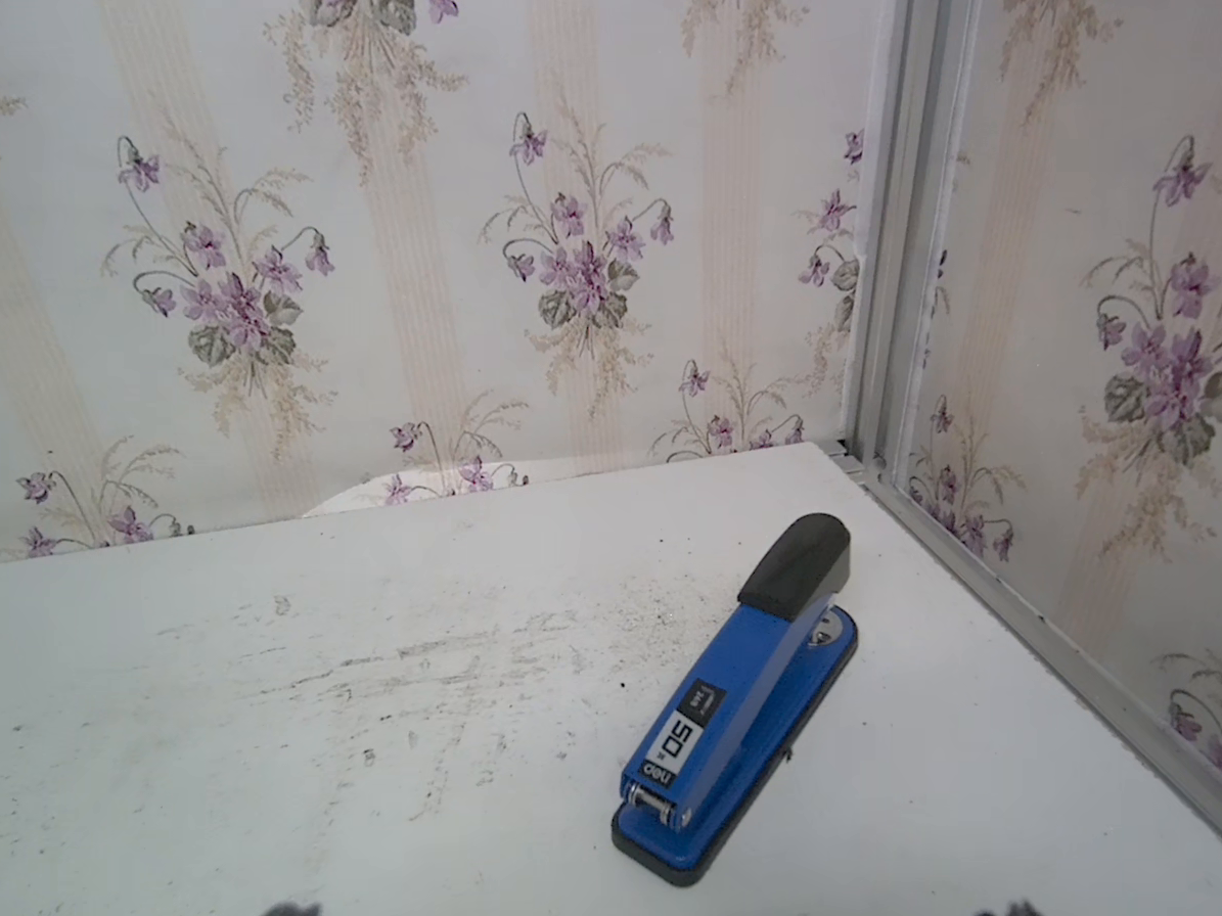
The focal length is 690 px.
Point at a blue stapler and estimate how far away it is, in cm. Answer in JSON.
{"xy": [723, 732], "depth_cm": 23.8}
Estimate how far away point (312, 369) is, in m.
0.47
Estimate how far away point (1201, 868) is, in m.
0.23
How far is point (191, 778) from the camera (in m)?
0.28
